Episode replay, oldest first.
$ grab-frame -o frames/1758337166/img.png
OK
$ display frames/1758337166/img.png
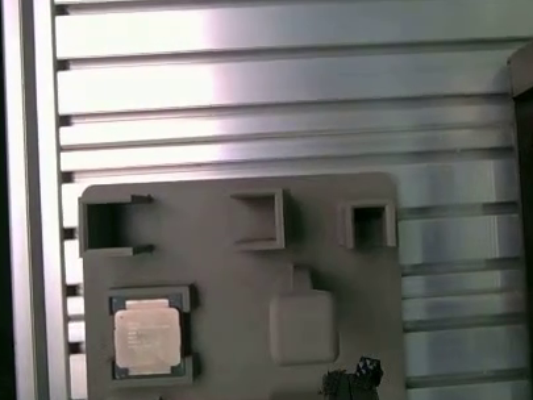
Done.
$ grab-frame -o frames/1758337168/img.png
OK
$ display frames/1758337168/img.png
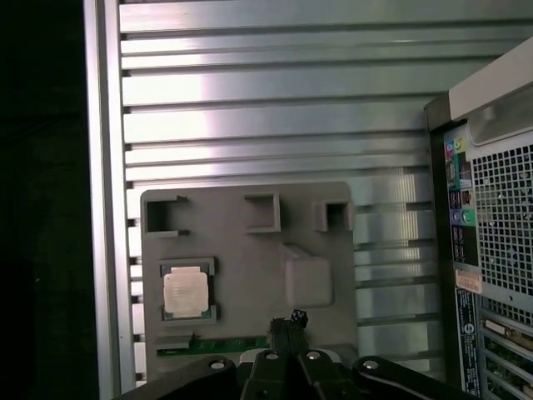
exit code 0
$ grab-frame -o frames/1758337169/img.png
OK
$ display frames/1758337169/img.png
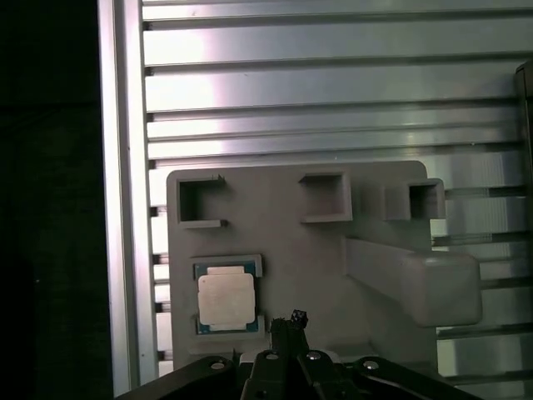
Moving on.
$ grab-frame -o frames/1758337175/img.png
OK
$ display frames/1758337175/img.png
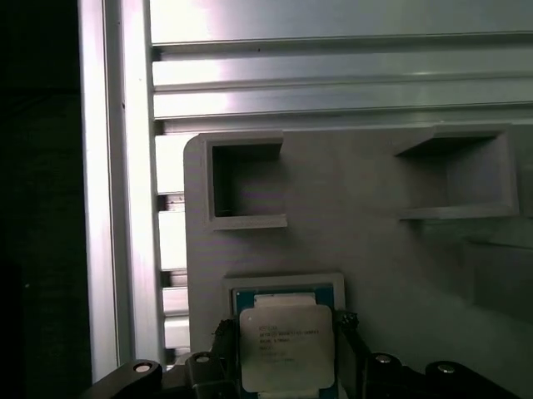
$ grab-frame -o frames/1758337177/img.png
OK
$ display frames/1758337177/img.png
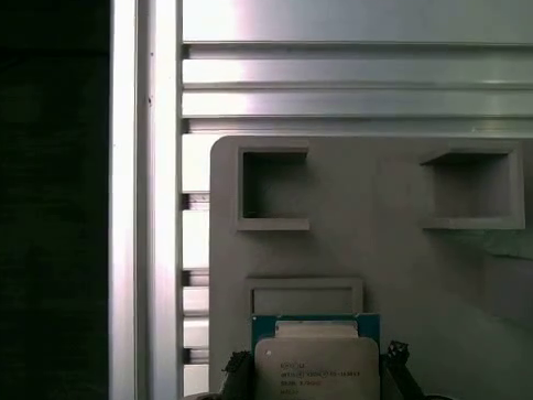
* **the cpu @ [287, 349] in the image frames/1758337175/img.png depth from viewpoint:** 14.6 cm.
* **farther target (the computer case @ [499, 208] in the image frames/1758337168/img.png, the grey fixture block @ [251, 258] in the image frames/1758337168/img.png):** The grey fixture block.
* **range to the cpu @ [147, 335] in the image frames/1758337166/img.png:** 35.2 cm.
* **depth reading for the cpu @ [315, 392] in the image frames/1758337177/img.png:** 14.7 cm.
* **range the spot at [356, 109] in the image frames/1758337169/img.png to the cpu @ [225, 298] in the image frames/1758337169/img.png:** 19.2 cm.
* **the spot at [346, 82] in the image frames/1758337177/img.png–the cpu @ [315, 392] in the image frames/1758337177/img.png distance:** 15.7 cm.
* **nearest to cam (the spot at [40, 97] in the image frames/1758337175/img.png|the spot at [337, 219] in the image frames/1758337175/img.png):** The spot at [337, 219] in the image frames/1758337175/img.png.
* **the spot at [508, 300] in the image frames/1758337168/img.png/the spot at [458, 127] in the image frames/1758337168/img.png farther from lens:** The spot at [458, 127] in the image frames/1758337168/img.png.
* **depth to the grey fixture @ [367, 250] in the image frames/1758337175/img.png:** 16.8 cm.
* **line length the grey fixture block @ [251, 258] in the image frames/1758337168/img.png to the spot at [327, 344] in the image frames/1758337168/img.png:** 12.0 cm.
